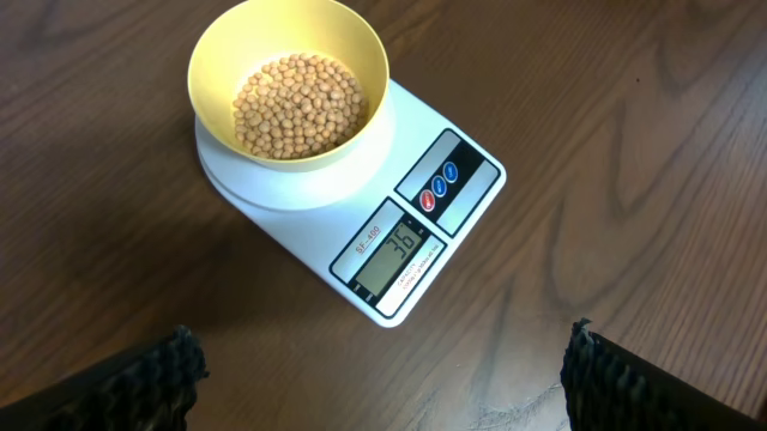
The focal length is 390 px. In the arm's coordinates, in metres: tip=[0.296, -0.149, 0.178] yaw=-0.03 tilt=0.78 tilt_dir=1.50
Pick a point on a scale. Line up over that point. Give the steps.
Scale: pixel (466, 216)
Spot straight below the gripper: (371, 350)
Gap right in the picture ≈ 0.067 m
Gap up in the picture ≈ 0.094 m
Picture right, in the arm's axes = (cos(yaw), sin(yaw)) = (cos(-0.03), sin(-0.03)) = (1.000, -0.030)
Picture up, in the arm's axes = (-sin(yaw), cos(yaw)) = (0.030, 1.000)
Move = gap right × picture right + gap up × picture up = 0.067 × (1.000, -0.030) + 0.094 × (0.030, 1.000) = (0.070, 0.092) m
New position = tip + move = (0.296, -0.149) + (0.070, 0.092) = (0.366, -0.057) m
Length of the move = √(0.070² + 0.092²) = 0.116 m
Lined up before moving (within 0.02 m)? 0.116 ≥ 0.02, so no
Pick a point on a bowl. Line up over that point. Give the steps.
Bowl: pixel (354, 48)
Spot straight below the gripper: (371, 350)
Gap right in the picture ≈ -0.017 m
Gap up in the picture ≈ 0.194 m
Picture right, in the arm's axes = (cos(yaw), sin(yaw)) = (cos(-0.03), sin(-0.03)) = (1.000, -0.030)
Picture up, in the arm's axes = (-sin(yaw), cos(yaw)) = (0.030, 1.000)
Move = gap right × picture right + gap up × picture up = -0.017 × (1.000, -0.030) + 0.194 × (0.030, 1.000) = (-0.011, 0.195) m
New position = tip + move = (0.296, -0.149) + (-0.011, 0.195) = (0.285, 0.046) m
Length of the move = √((-0.011)² + 0.195²) = 0.195 m
Lined up before moving (within 0.02 m)? 0.195 ≥ 0.02, so no
